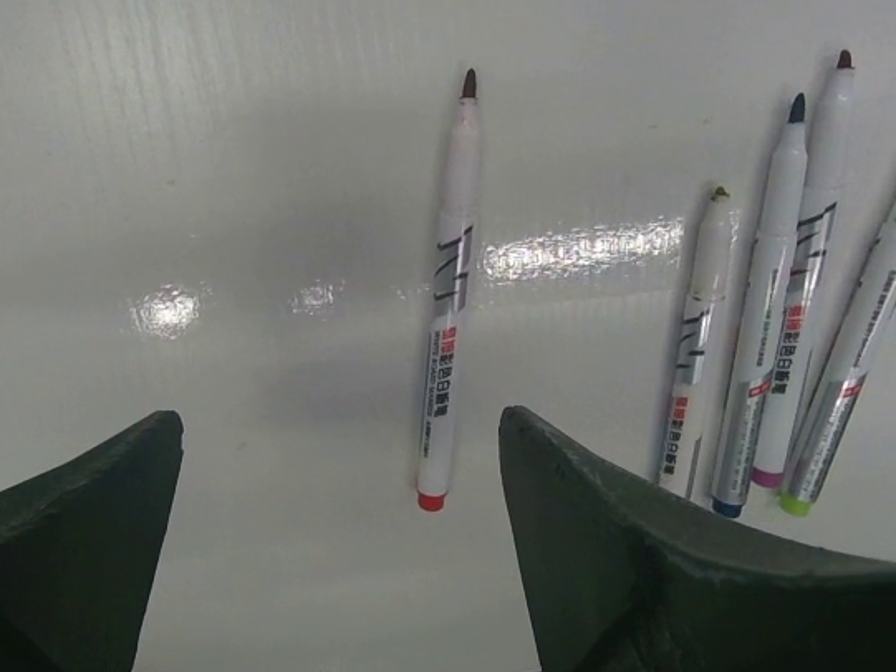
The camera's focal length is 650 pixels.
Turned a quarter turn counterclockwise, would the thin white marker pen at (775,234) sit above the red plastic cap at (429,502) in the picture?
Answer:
Yes
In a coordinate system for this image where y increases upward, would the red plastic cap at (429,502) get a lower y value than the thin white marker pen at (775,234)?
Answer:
Yes
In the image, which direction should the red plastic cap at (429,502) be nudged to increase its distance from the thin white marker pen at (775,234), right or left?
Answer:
Left
